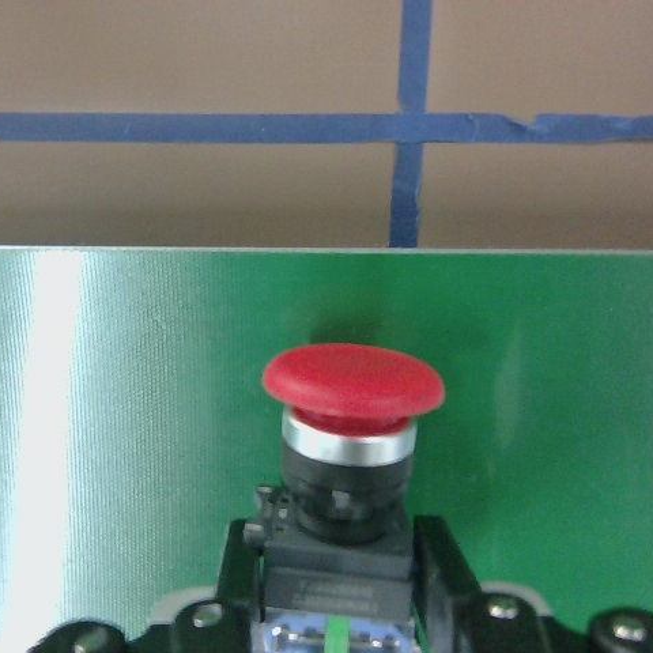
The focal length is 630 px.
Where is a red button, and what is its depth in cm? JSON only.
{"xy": [344, 388], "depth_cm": 14.0}
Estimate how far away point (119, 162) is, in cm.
22.8
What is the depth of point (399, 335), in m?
0.162
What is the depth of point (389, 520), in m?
0.146
